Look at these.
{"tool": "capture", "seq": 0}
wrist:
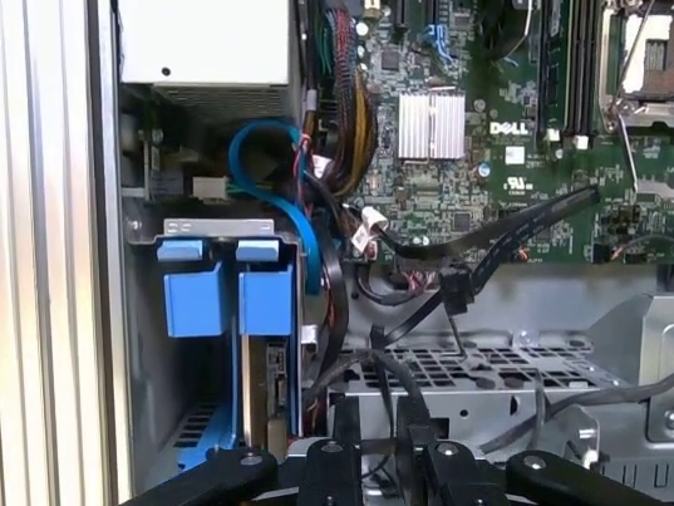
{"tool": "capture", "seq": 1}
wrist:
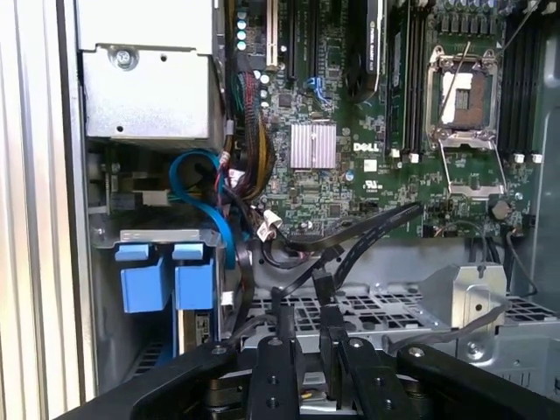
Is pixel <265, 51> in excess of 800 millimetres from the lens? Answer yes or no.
no
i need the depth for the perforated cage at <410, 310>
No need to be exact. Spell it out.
three hundred twenty-six millimetres
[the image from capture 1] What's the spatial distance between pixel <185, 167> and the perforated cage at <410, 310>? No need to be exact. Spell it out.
two hundred forty-one millimetres
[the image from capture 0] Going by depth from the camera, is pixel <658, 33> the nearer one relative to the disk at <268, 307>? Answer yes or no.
no
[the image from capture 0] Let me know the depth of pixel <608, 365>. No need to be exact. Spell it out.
two hundred ninety-nine millimetres
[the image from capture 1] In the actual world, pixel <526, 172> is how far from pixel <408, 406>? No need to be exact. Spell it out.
three hundred eighty millimetres
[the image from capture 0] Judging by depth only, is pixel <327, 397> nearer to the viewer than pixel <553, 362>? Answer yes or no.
yes
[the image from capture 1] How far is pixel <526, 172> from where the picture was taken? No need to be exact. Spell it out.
three hundred sixty-seven millimetres
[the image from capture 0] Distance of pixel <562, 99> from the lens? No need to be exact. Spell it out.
three hundred thirteen millimetres
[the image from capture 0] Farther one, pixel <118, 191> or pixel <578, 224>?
pixel <578, 224>
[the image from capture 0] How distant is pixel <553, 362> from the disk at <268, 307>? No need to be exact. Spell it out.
two hundred twelve millimetres
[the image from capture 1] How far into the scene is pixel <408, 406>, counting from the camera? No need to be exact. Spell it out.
eighty-two millimetres
